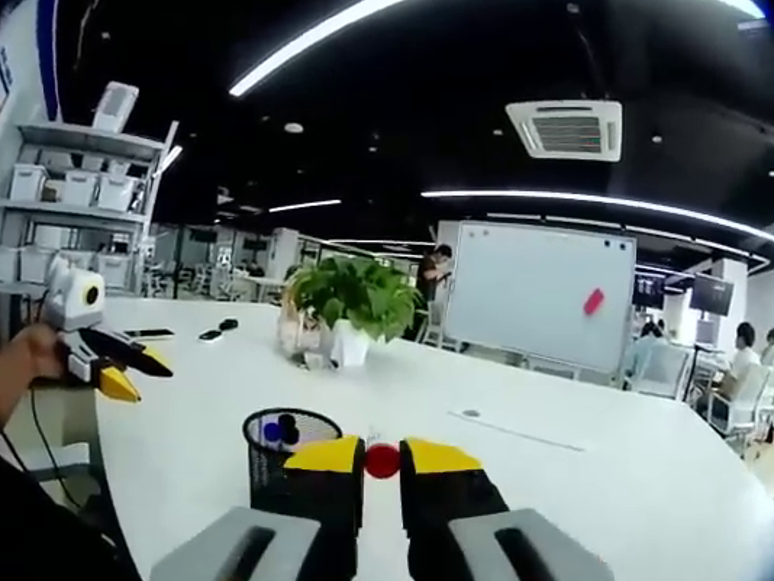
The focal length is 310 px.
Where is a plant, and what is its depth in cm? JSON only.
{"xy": [363, 291], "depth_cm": 76.5}
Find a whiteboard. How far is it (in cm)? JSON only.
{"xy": [523, 281], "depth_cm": 129.1}
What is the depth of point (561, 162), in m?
2.68
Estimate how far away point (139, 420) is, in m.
0.33
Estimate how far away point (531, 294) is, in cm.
126.8
